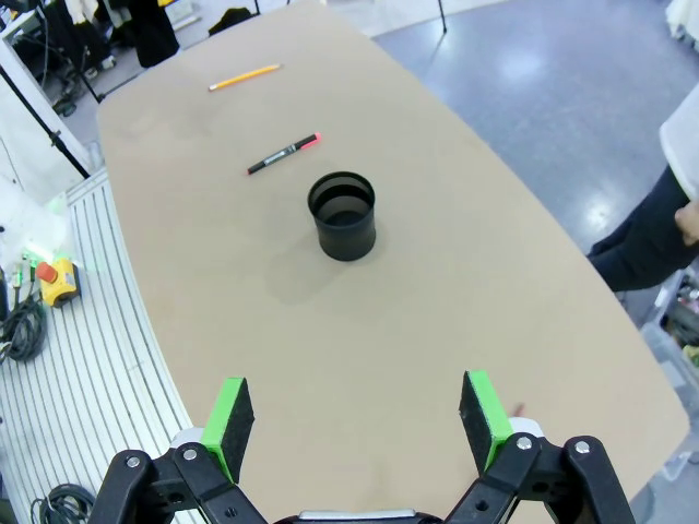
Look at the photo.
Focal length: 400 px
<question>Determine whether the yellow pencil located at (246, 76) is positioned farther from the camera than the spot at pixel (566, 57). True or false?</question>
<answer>False.</answer>
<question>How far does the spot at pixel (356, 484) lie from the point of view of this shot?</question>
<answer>0.44m.</answer>
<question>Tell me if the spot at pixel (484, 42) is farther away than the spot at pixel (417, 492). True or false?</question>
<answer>True.</answer>
